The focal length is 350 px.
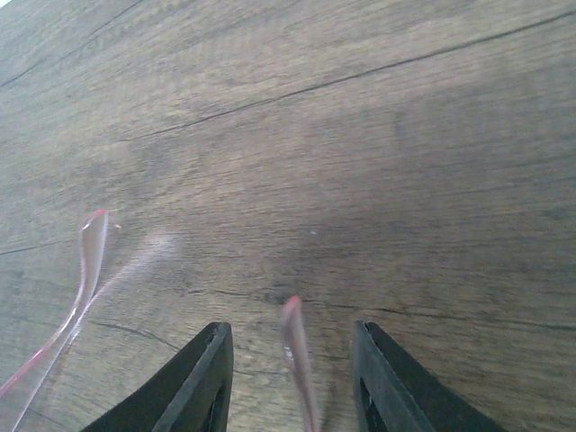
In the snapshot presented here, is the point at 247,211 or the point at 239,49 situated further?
the point at 239,49

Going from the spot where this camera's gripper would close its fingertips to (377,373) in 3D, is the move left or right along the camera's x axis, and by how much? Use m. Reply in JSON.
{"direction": "right", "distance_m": 0.018}

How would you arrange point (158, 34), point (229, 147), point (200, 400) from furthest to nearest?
point (158, 34)
point (229, 147)
point (200, 400)

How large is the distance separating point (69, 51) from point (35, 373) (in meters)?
0.195

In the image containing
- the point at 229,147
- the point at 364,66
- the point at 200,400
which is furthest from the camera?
the point at 229,147

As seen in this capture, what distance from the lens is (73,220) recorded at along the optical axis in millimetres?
183

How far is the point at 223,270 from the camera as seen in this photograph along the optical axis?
12.8cm

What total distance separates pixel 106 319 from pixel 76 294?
2.7 cm

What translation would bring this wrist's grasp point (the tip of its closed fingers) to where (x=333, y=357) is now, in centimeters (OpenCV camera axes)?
(1.2, 0.7, 0.7)

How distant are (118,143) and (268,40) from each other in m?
0.093

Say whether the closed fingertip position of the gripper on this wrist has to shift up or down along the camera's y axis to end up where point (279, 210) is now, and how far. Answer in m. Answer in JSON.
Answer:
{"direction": "up", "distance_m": 0.036}

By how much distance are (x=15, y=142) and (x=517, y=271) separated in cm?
29.2

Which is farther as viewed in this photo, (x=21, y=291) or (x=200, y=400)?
(x=21, y=291)

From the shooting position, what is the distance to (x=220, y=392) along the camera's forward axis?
0.086 meters

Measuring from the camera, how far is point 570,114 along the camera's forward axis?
8.7 cm

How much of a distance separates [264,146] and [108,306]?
9.9cm

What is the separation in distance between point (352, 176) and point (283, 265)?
0.037 m

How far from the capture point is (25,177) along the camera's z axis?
219mm

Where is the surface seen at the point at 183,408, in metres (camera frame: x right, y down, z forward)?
(-0.017, 0.032, 0.058)

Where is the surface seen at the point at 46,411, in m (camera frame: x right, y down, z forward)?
(-0.110, 0.090, 0.159)

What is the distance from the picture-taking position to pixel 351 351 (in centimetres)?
10.0

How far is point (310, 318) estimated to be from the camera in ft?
0.355

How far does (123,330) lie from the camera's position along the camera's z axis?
0.481ft

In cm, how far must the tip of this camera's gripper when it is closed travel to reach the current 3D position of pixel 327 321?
1.5

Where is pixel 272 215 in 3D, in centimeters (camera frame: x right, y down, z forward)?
(-0.5, 0.0, 12.4)

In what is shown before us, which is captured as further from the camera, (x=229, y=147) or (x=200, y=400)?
(x=229, y=147)

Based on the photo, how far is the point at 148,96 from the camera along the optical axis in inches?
6.88
